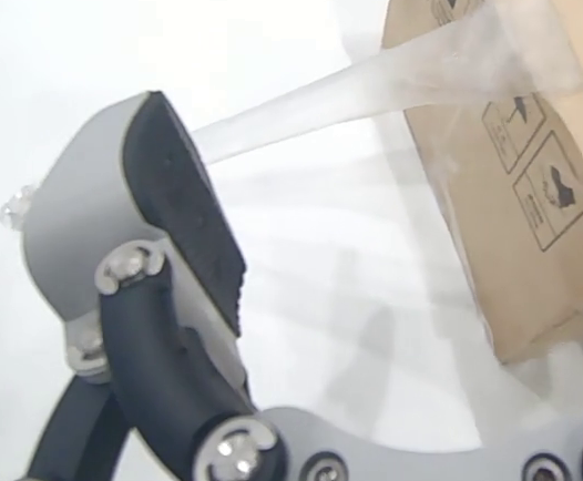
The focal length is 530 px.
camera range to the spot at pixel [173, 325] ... 0.09 m.
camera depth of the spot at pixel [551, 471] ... 0.06 m.
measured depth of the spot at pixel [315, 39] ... 0.39 m.
